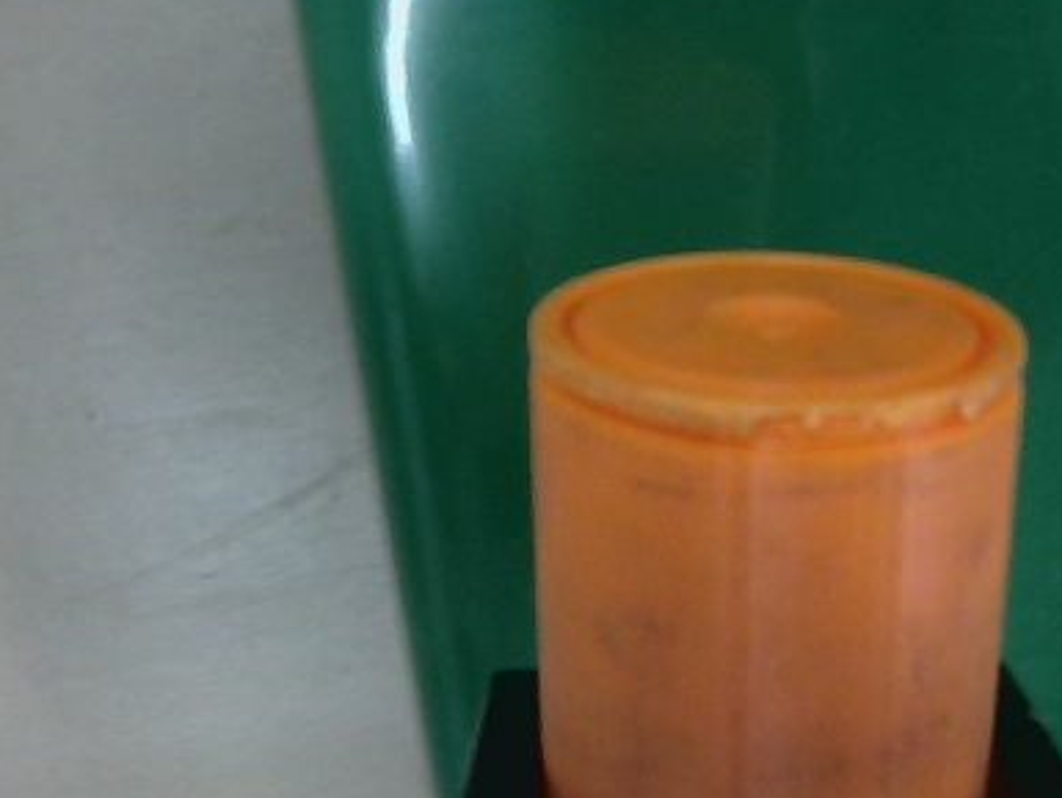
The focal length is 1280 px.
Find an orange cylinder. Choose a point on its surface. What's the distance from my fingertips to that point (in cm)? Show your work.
Where the fingertips would meet: at (743, 736), depth ≈ 16.0 cm
Orange cylinder: at (776, 437), depth ≈ 10.5 cm
Ahead = object depth − fingertip depth = 10.5 − 16.0 = -5.5 cm
Right of the fingertips ≈ -0.1 cm
Down from the fingertips ≈ -4.5 cm
Straight-line distance = √(ahead² + right² + down²) = √((-5.5)² + (-0.1)² + (-4.5)²) = 7.1 cm
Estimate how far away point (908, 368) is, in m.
0.12
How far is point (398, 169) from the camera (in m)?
0.15
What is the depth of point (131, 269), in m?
0.23
